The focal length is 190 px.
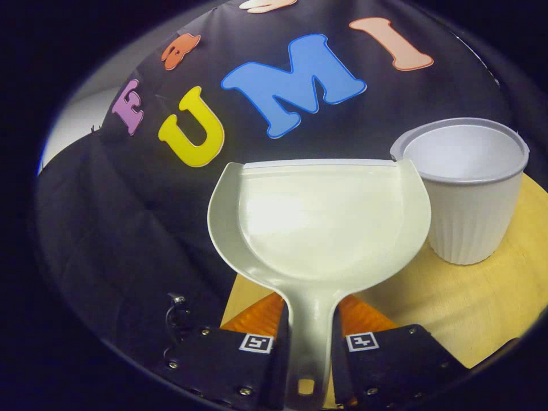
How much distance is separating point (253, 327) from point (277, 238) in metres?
0.096

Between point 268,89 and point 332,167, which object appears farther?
point 268,89

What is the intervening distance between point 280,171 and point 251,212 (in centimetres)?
5.5

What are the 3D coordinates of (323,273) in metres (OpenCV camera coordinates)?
(0.040, 0.065, 0.140)

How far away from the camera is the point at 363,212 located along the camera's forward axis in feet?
0.497

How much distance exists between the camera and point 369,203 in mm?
152

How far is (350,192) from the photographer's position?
161 mm

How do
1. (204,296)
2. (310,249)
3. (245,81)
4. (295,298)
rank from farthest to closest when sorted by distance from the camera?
1. (204,296)
2. (245,81)
3. (310,249)
4. (295,298)

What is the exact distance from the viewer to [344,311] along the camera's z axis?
0.089 m

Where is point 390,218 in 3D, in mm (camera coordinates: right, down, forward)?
(104, 13, 141)

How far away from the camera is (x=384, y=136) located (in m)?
0.487

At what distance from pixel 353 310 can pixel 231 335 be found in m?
0.075

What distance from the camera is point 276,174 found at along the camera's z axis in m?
0.187

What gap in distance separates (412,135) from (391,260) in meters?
0.273

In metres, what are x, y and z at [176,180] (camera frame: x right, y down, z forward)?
(-0.420, -0.121, 0.694)

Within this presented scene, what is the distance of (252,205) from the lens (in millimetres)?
184

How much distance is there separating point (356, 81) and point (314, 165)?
0.493 metres

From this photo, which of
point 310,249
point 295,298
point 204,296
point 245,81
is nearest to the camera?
point 295,298

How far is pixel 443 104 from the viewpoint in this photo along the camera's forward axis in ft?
1.114

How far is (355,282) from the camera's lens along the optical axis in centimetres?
11.4

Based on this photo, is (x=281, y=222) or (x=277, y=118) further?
(x=277, y=118)

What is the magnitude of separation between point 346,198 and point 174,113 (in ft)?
2.326

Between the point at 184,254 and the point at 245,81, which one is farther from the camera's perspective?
the point at 184,254
